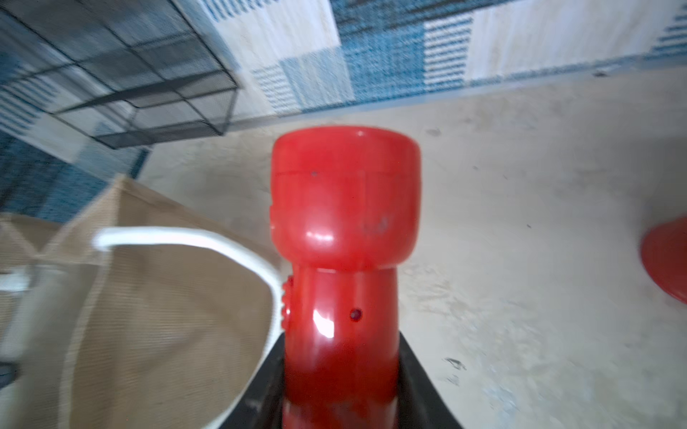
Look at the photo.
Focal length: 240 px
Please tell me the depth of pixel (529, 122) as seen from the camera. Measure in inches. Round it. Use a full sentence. Measured from the camera, pixel (529, 122) is 15 in away.
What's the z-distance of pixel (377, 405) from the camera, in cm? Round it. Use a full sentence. Measured from the camera, pixel (377, 405) is 8 cm away.
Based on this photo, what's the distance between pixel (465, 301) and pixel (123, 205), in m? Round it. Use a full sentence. Pixel (465, 301) and pixel (123, 205) are 0.37 m apart.
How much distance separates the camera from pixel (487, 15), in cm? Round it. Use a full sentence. Relative to the camera, pixel (487, 15) sits at a depth of 36 cm.
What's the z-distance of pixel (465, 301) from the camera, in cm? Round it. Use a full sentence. The z-distance from the camera to pixel (465, 301) is 31 cm.
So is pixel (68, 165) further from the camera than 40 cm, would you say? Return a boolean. true
